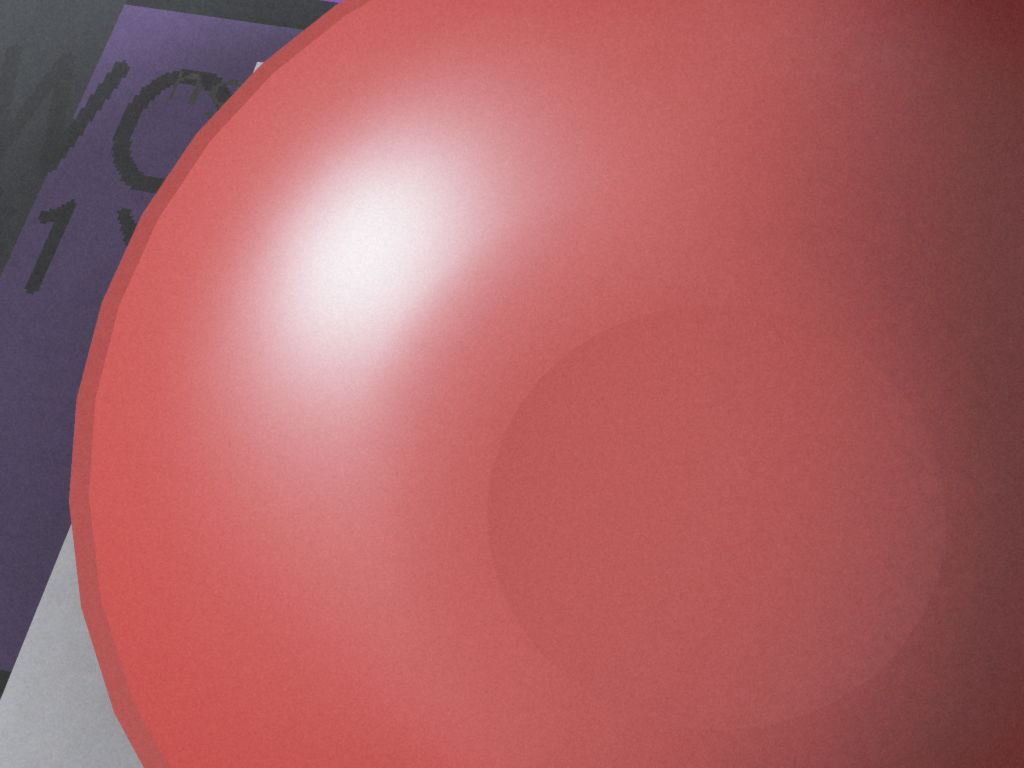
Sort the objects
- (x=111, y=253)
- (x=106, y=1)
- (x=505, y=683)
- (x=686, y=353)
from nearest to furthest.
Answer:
1. (x=505, y=683)
2. (x=686, y=353)
3. (x=111, y=253)
4. (x=106, y=1)

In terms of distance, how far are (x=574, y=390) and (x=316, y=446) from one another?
0.05 m

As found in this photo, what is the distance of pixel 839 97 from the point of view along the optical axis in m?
0.28

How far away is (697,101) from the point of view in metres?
0.28

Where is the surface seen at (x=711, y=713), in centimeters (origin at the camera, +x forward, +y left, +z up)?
(25.0, -3.2, -5.3)

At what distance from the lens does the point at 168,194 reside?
24.9cm

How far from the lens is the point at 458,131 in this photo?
0.28 metres

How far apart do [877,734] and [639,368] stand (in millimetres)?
76

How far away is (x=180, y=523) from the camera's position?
24.4 cm

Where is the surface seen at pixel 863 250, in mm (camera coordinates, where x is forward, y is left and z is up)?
(281, -64, 24)

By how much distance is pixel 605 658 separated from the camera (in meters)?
0.26

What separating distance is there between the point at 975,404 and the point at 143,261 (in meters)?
0.14

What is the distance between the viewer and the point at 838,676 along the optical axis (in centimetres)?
25.0

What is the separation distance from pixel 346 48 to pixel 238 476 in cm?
7.6

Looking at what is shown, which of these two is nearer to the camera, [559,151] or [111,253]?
[559,151]

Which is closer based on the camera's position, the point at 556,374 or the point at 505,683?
the point at 505,683

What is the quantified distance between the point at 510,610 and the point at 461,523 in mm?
18

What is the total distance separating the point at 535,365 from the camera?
0.28 m

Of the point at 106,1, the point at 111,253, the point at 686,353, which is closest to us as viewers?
the point at 686,353

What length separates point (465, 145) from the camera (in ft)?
0.93

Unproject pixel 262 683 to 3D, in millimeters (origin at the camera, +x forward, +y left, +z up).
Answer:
(238, 39, -46)

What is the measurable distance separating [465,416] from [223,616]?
6.0 cm

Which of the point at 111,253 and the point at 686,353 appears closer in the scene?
the point at 686,353
